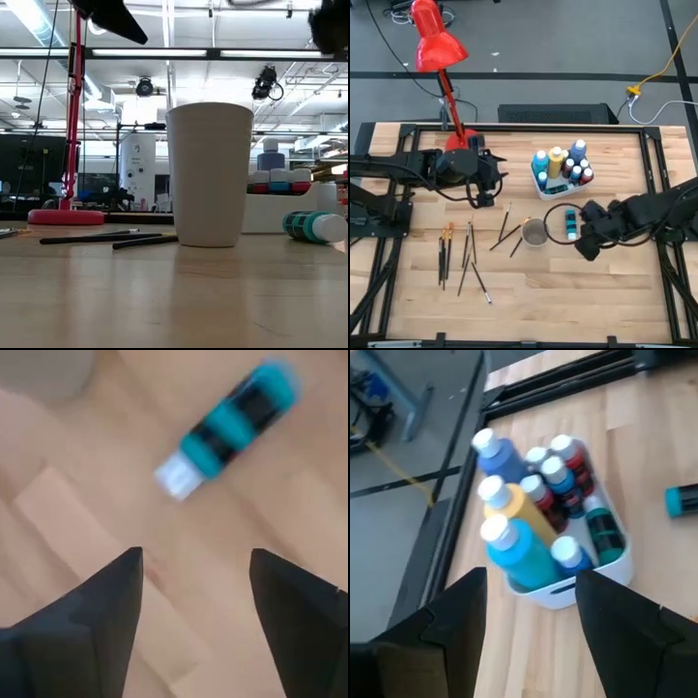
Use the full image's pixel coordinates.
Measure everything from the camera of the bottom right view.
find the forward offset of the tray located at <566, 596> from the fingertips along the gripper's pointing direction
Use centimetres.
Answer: 20.9 cm
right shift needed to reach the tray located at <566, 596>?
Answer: Yes
